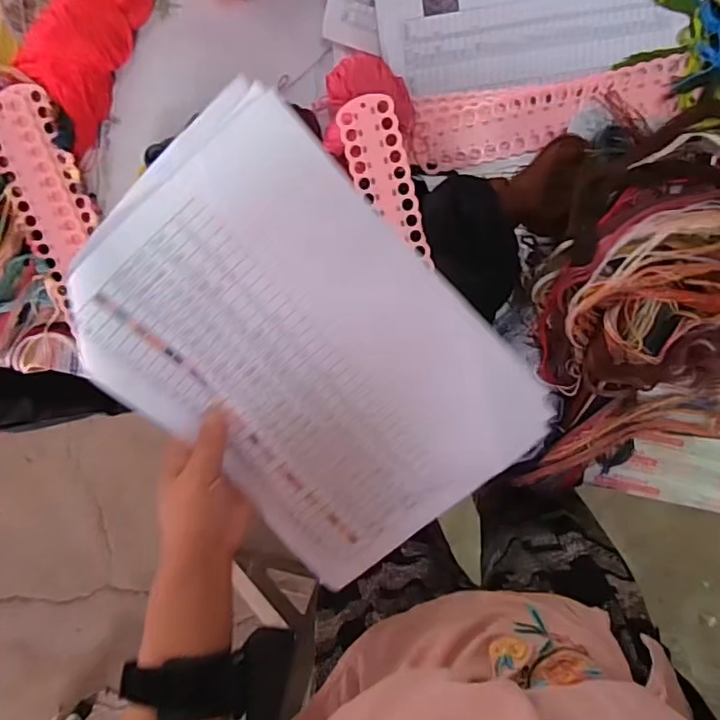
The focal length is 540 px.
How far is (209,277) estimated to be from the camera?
365 millimetres

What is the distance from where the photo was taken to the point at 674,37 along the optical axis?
0.514 meters

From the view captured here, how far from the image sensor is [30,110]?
1.954 ft

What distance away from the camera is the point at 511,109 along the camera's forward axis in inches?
21.69

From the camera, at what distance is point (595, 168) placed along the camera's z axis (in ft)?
1.754

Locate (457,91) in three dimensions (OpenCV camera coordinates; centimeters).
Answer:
(10.1, -27.5, 55.3)

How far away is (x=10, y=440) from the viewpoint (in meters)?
1.349

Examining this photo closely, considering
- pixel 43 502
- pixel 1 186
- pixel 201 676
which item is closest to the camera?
pixel 201 676

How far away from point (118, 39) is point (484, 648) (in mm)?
657

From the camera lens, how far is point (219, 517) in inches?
14.94

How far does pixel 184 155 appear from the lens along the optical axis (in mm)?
345

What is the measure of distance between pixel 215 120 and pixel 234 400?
18.2cm

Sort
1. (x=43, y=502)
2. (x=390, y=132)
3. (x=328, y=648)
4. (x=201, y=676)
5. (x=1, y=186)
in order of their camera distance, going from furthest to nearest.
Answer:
(x=43, y=502) > (x=1, y=186) > (x=390, y=132) > (x=328, y=648) > (x=201, y=676)

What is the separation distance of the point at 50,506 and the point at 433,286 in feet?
4.456

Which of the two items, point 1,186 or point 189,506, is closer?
point 189,506

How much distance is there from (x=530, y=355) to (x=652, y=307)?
12.7 cm

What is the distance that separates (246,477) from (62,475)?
117.4cm

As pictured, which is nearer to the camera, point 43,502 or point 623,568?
point 623,568

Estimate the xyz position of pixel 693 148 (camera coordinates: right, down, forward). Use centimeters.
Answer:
(34.0, -21.5, 52.9)

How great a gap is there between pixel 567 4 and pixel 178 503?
1.882 ft

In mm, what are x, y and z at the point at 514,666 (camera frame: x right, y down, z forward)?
(111, 220, 371)

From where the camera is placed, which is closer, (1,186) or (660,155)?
(660,155)

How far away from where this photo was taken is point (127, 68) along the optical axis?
0.603m
